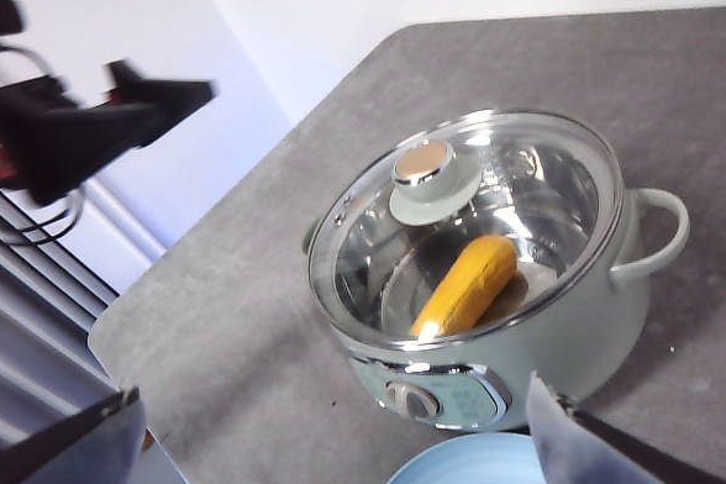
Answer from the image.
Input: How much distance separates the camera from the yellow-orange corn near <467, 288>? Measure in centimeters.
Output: 43.0
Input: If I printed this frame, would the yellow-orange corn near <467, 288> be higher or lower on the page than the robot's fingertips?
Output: Higher.
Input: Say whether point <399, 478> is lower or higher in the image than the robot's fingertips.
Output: Lower.
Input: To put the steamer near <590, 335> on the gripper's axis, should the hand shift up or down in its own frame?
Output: down
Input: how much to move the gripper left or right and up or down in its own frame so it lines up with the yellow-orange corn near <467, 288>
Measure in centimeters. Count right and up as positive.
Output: [9.8, -7.9]
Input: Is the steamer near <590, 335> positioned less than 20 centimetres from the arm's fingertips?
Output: No.
